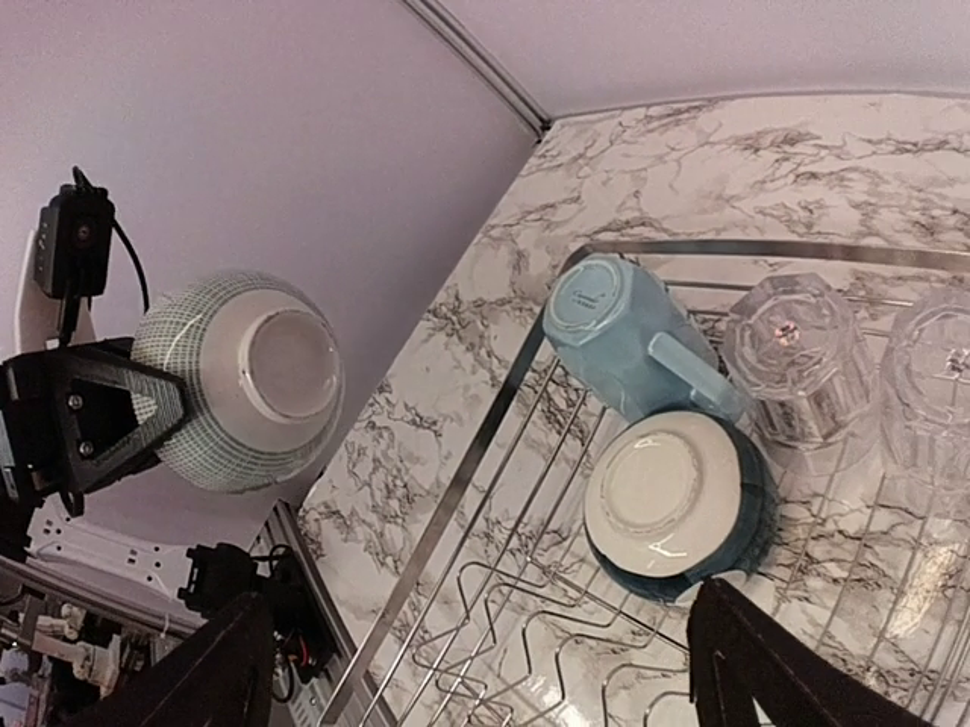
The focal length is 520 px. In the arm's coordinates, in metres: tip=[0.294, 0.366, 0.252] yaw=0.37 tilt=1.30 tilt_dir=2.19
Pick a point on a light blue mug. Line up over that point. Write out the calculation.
Light blue mug: at (617, 332)
Spot straight below the gripper: (763, 667)
Gap right in the picture: about 0.003 m
Gap up in the picture: about 0.164 m
Picture right, in the arm's axes = (cos(yaw), sin(yaw)) = (cos(0.37), sin(0.37)) = (0.932, 0.362)
Picture up, in the arm's axes = (-sin(yaw), cos(yaw)) = (-0.362, 0.932)
Move = gap right * picture right + gap up * picture up = 0.003 * (0.932, 0.362) + 0.164 * (-0.362, 0.932) = (-0.057, 0.154) m
Target = tip + move = (0.294, 0.366) + (-0.057, 0.154) = (0.237, 0.520) m
Distance to move = sqrt((-0.057)^2 + 0.154^2) = 0.164 m
Lined up before moving (within 0.02 m)? 0.164 >= 0.02, so no
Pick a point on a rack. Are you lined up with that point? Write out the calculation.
Rack: at (503, 627)
Spot straight below the gripper: (763, 667)
Gap right in the picture: about -0.186 m
Gap up in the picture: about 0.072 m
Picture right, in the arm's axes = (cos(yaw), sin(yaw)) = (cos(0.37), sin(0.37)) = (0.932, 0.362)
Picture up, in the arm's axes = (-sin(yaw), cos(yaw)) = (-0.362, 0.932)
Move = gap right * picture right + gap up * picture up = -0.186 * (0.932, 0.362) + 0.072 * (-0.362, 0.932) = (-0.199, 0.000) m
Target = tip + move = (0.294, 0.366) + (-0.199, 0.000) = (0.095, 0.366) m
Distance to move = sqrt((-0.199)^2 + 0.000^2) = 0.199 m
Lined up (within 0.02 m)? 0.199 >= 0.02, so no
